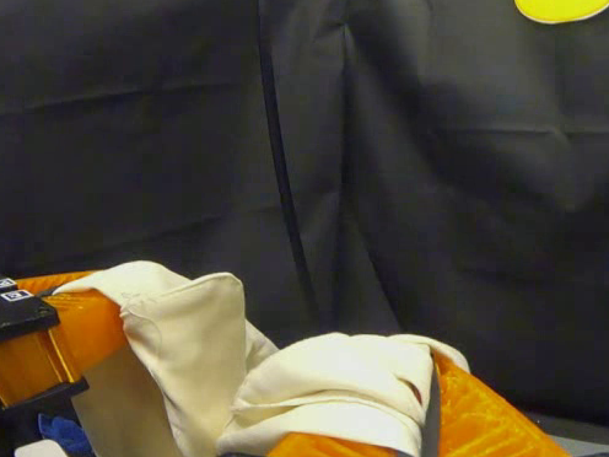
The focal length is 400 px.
<question>distance camera the spot at (585, 363)
(Unit: millimetres)</question>
<answer>684</answer>
<question>distance camera the spot at (332, 320)
(Unit: millimetres)</question>
<answer>1228</answer>
<question>distance camera the spot at (123, 181)
(Unit: millimetres)</question>
<answer>928</answer>
<question>distance camera the spot at (205, 264)
(Unit: millimetres)</question>
<answer>1048</answer>
